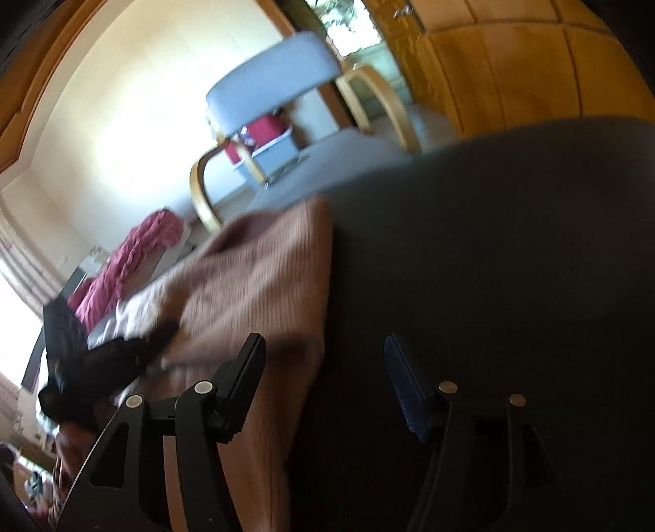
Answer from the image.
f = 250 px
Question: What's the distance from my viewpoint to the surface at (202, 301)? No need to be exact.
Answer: 219 mm

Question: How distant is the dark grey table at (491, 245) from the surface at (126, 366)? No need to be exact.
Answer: 325 mm

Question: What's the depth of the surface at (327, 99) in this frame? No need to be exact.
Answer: 1881 mm

